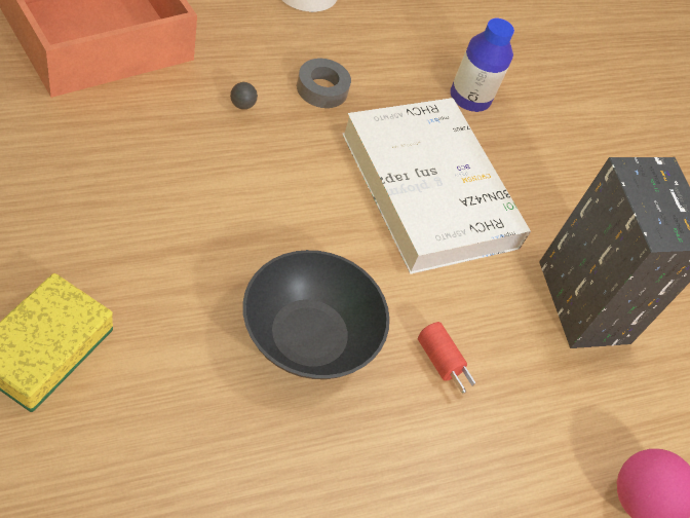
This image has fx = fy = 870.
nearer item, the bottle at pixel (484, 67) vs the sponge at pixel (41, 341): sponge
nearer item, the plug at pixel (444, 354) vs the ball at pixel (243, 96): plug
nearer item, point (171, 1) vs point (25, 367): point (25, 367)
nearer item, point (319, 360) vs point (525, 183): point (319, 360)
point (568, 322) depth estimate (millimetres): 847
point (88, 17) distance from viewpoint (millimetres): 968
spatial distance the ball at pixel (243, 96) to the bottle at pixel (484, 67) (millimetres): 266
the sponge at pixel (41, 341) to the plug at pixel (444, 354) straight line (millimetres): 344
